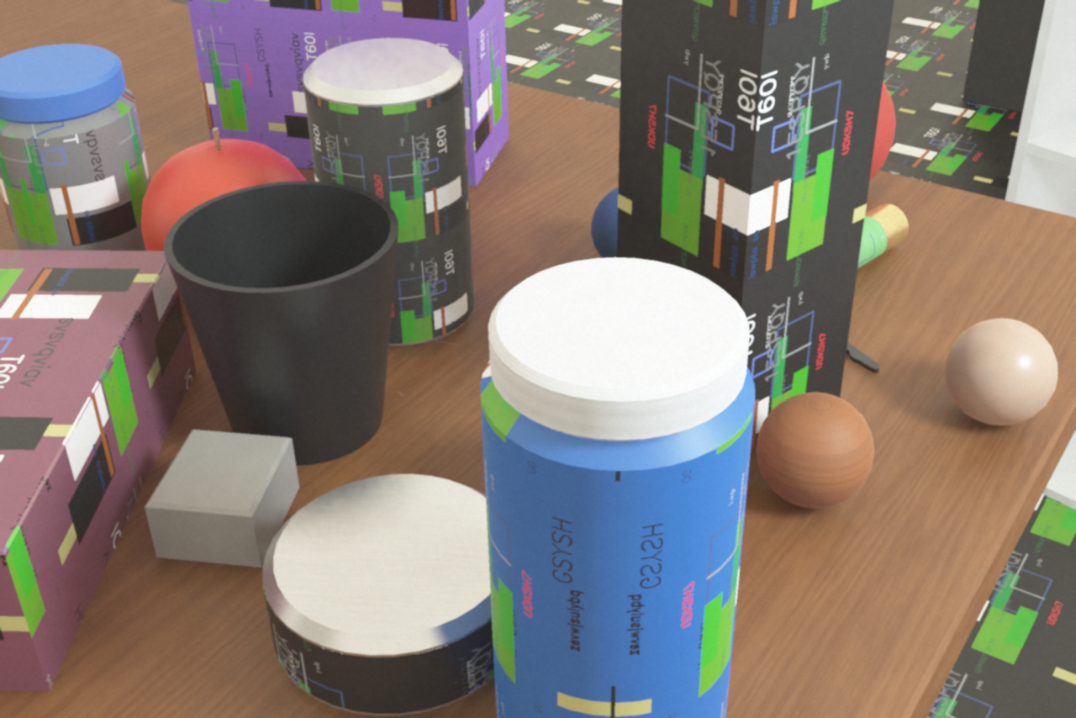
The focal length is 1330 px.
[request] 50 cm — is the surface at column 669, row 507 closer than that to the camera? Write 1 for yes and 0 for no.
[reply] 1
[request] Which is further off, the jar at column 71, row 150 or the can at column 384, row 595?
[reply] Out of the jar at column 71, row 150 and the can at column 384, row 595, the one further from the camera is the jar.
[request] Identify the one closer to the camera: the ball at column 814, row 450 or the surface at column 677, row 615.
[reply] Of the ball at column 814, row 450 and the surface at column 677, row 615, nearest the camera position is the surface at column 677, row 615.
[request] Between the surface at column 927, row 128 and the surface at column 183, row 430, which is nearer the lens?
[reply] Checking the surface at column 183, row 430 against the surface at column 927, row 128, the one with less depth is the surface at column 183, row 430.
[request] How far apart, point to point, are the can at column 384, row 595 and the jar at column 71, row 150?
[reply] Taking depth into account, the can at column 384, row 595 and the jar at column 71, row 150 are 30.0 cm apart.
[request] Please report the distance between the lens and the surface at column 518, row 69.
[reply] The surface at column 518, row 69 lies at roughly 317.5 cm from the camera.
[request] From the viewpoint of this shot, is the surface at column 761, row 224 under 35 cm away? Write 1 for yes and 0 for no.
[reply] 0
